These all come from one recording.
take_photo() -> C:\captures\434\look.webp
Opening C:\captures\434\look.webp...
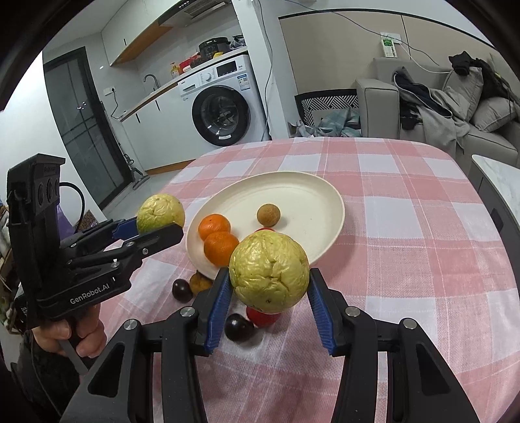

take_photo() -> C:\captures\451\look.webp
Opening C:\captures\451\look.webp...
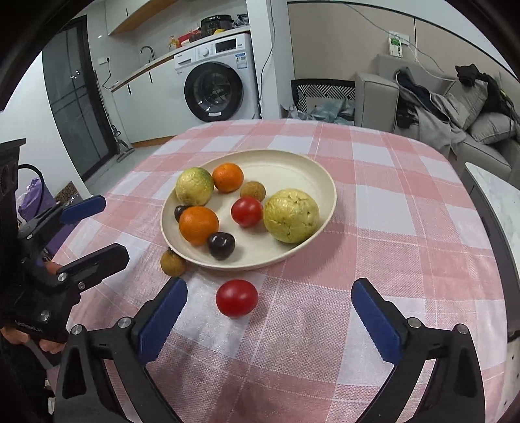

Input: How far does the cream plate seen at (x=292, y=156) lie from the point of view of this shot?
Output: Roughly 27.1 cm
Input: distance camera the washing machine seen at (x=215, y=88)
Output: Roughly 128.4 cm
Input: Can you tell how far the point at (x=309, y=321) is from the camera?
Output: Roughly 14.1 cm
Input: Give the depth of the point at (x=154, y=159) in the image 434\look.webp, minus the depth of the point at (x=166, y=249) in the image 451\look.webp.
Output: 182.8 cm
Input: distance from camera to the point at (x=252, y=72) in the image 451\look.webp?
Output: Roughly 110.9 cm
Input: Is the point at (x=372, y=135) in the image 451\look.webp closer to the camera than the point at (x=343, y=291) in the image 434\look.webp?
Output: No
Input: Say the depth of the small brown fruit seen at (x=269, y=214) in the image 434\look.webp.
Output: Roughly 24.6 cm
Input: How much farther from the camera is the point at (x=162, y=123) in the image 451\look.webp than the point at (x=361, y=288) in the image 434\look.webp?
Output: 147.8 cm
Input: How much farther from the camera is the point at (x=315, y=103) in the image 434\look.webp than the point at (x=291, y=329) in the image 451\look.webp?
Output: 134.0 cm
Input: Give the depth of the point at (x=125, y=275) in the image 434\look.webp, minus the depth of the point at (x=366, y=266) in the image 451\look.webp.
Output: -5.8 cm
